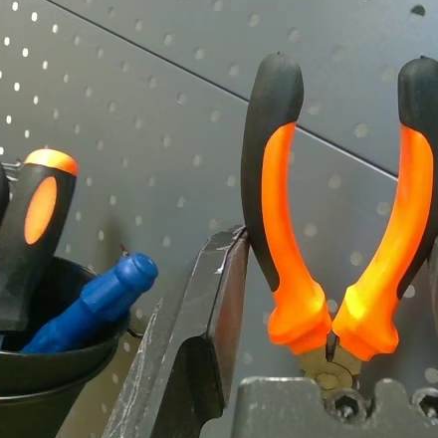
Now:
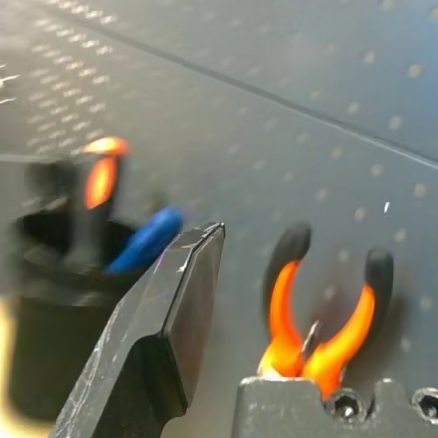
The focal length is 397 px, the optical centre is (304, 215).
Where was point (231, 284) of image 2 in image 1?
hidden
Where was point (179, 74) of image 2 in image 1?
[158, 75]
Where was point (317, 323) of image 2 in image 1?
hidden
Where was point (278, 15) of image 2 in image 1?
[311, 20]
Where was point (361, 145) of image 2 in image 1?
hidden
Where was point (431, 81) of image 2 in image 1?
out of view
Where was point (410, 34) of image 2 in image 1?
out of view
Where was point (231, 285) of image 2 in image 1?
hidden
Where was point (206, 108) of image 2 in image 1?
[193, 123]
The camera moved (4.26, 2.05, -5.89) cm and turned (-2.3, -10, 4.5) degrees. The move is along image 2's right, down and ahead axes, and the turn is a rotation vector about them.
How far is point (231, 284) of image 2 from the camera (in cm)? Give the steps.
Same point in image 1: hidden, so can't triangulate
Depth by eye ≈ 27.8 cm
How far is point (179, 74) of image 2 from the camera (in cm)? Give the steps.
Same point in image 1: (158, 75)
Lens distortion: small
Without the rotation = (158, 75) rotated by (2.3, 10, -4.5) degrees = (221, 73)
Shift in x = 221 - 179 = 42 px
Pixels from centre = 221 - 304 = -83 px
Depth = (focal length × move right - pixels from centre × move ahead) / shift = (397 × 4.26 - (-83) × (-5.89)) / 42 = (1691.22 - 488.87) / 42 = 1202.35 / 42 = 28.6 cm
